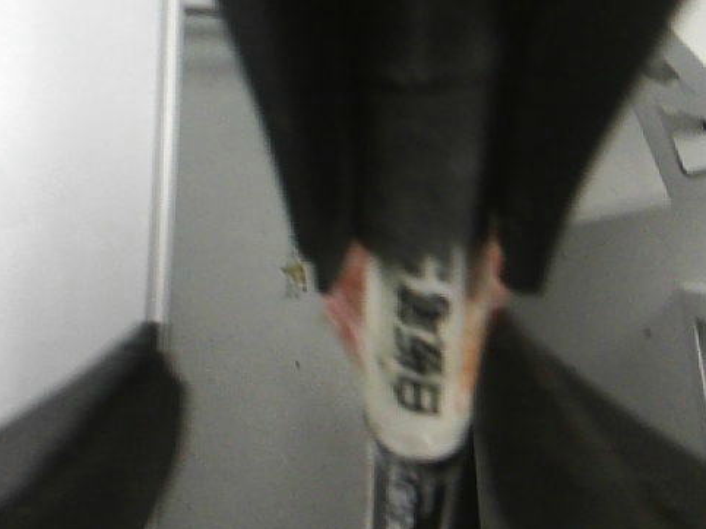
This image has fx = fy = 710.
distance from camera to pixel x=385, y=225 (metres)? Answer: About 0.073 m.
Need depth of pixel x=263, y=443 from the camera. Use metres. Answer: It's 1.076 m away.
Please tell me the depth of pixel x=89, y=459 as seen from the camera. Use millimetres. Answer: About 90 mm.
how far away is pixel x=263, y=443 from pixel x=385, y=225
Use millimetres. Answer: Roughly 1046 mm in a straight line.
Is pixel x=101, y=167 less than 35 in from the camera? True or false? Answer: True
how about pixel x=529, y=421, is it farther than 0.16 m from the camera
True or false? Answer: False
